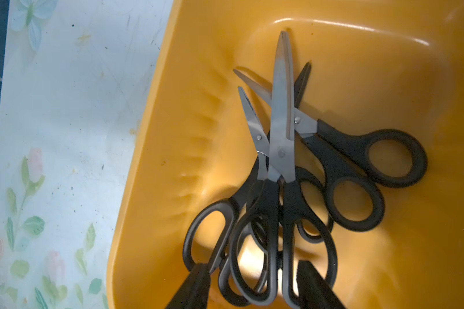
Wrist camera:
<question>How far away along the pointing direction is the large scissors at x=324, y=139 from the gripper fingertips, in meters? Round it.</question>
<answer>0.06 m.</answer>
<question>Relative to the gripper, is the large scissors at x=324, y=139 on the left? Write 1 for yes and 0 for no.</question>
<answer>0</answer>
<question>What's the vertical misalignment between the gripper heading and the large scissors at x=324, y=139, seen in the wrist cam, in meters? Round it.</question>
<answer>0.04 m up.</answer>
